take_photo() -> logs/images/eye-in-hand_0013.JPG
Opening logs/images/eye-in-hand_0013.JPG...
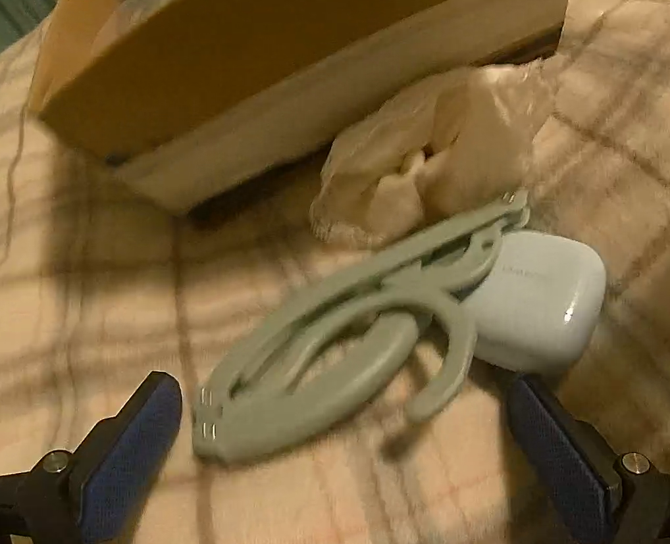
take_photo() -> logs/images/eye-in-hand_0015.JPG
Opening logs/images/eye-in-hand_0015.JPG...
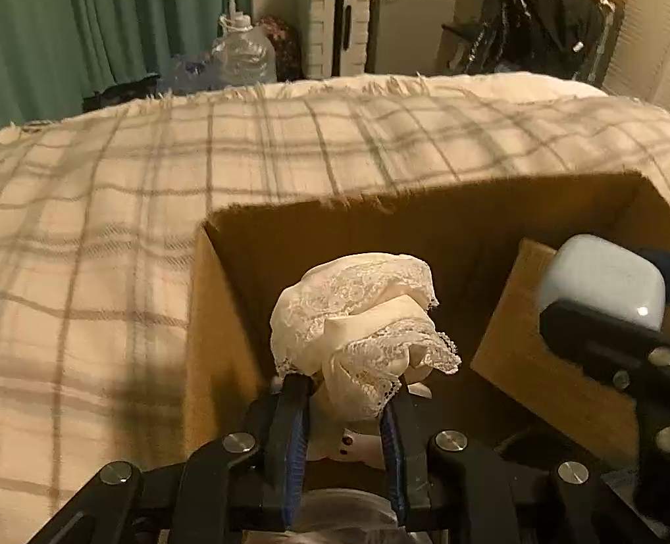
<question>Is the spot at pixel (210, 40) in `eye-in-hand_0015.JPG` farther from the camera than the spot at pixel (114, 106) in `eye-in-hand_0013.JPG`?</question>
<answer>yes</answer>
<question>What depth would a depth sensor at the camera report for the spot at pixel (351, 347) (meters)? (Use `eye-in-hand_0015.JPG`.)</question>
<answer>0.093 m</answer>
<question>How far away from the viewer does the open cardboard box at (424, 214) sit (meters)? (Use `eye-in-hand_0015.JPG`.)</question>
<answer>0.161 m</answer>
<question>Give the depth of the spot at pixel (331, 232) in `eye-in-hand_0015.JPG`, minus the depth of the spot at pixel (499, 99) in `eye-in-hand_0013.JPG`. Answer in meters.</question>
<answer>0.051 m</answer>
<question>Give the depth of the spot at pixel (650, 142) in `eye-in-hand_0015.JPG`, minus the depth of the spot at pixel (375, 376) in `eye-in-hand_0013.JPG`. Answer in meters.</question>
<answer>0.165 m</answer>
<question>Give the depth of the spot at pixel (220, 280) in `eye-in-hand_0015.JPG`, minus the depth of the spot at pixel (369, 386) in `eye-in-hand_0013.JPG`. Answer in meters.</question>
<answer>0.052 m</answer>
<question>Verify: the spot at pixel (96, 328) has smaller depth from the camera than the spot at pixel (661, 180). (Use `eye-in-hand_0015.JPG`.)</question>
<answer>yes</answer>
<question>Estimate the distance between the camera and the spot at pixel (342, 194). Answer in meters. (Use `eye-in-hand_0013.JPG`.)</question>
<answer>0.145 m</answer>
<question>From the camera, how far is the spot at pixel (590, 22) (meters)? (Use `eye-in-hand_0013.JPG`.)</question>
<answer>0.147 m</answer>
